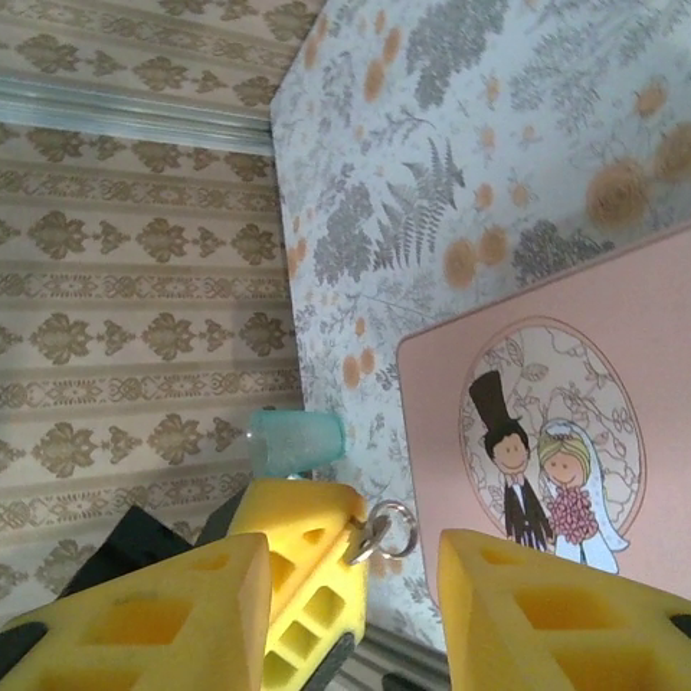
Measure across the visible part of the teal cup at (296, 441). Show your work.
True size ≈ 11.0 cm
Opposite edges: (248, 444), (344, 439)
Size in the image = √((344 - 248)² + (444 - 439)²) = 96 px
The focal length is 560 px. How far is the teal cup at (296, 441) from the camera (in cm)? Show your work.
Distance from the camera = focal length × true size / size in the image = 560 × 11.0 / 96 = 64.2 cm
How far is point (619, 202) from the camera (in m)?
0.326
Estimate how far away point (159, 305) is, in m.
0.782
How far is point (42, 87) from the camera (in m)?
0.739
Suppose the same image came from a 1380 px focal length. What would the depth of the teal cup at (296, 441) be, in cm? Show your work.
Distance from the camera = focal length × true size / size in the image = 1380 × 11.0 / 96 = 158.1 cm
